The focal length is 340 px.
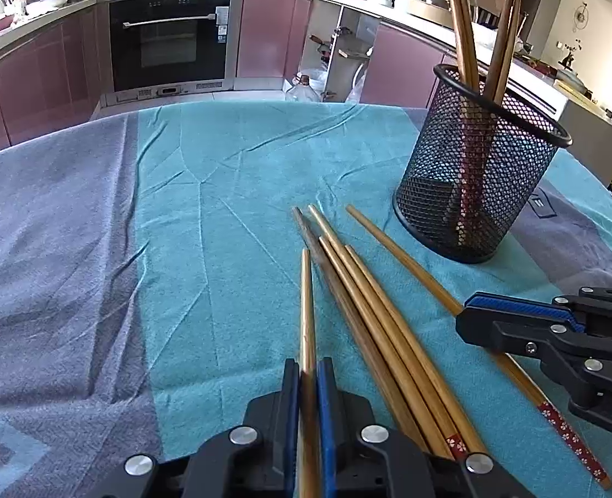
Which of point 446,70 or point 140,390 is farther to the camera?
point 446,70

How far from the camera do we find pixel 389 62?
1.050 meters

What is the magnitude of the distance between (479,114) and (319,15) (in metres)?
1.843

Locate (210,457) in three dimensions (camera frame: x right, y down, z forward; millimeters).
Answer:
(-21, 46, 63)

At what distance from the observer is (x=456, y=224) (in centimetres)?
17.3

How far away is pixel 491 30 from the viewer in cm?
75.9

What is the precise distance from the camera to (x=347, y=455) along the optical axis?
6.8 cm

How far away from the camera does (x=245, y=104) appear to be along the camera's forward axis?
26.0 centimetres

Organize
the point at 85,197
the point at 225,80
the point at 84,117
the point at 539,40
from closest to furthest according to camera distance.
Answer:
the point at 85,197, the point at 84,117, the point at 225,80, the point at 539,40

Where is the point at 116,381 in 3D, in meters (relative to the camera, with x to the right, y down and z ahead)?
(-0.071, 0.048, 0.105)

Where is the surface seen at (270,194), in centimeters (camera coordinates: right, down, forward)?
(-2.0, -3.2, 19.5)

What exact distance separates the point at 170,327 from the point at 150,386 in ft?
0.086

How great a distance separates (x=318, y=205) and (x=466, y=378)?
0.123 m

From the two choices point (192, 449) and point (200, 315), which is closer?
point (192, 449)

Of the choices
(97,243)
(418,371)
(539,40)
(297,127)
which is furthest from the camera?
(539,40)

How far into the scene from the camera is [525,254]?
0.203 meters

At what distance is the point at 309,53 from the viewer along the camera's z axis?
5.621ft

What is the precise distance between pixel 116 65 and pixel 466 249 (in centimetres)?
221.9

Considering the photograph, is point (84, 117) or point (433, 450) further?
point (84, 117)

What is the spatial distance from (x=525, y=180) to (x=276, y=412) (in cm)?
15.7

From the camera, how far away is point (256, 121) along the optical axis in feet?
0.817

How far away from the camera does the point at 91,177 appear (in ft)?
0.595

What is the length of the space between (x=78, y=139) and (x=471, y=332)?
276 mm
